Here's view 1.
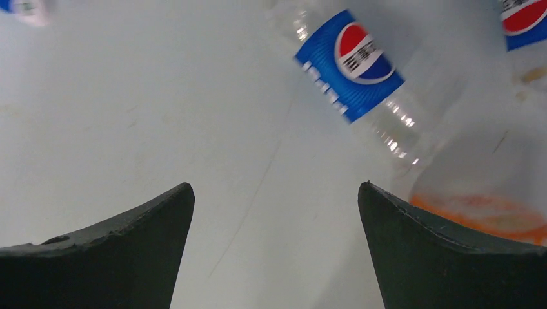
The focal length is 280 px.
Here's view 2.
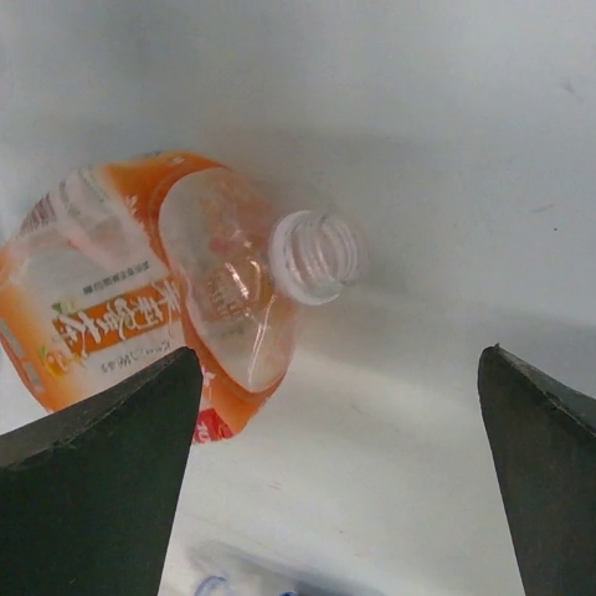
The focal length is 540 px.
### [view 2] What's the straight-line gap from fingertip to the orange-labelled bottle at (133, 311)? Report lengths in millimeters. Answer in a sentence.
The separation between the fingertips and the orange-labelled bottle at (133, 311) measures 104 mm.

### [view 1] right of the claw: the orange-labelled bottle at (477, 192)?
yes

